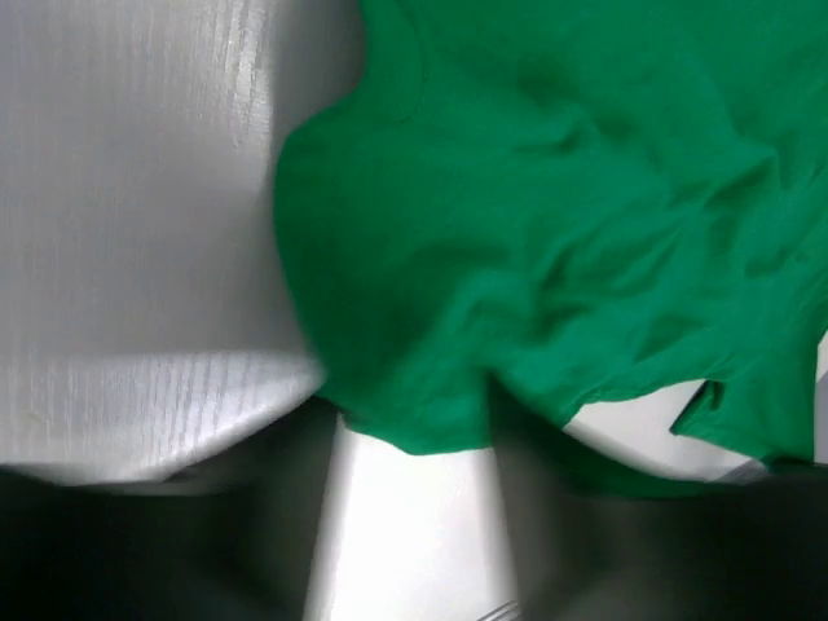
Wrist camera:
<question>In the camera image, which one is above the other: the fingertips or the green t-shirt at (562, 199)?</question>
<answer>the green t-shirt at (562, 199)</answer>
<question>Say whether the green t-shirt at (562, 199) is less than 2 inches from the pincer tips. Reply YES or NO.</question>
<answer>NO</answer>
